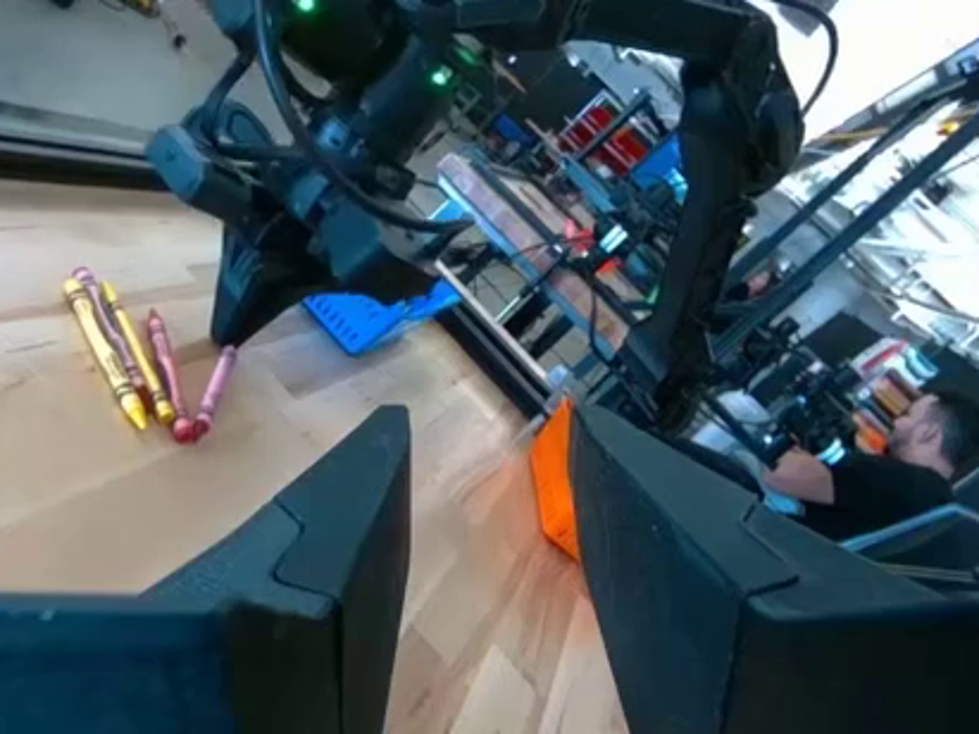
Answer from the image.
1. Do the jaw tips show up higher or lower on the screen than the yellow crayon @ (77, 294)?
lower
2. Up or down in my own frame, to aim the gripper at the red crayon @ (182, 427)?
down
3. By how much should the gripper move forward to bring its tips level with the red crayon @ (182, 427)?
~0.227 meters
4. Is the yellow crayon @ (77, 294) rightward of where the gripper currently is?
no
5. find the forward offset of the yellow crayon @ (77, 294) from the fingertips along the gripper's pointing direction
~0.261 meters
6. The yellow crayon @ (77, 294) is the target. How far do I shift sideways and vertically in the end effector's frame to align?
left 0.184 meters, then down 0.065 meters
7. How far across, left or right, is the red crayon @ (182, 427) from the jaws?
left 0.128 meters
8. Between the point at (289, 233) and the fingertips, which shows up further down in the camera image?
the fingertips
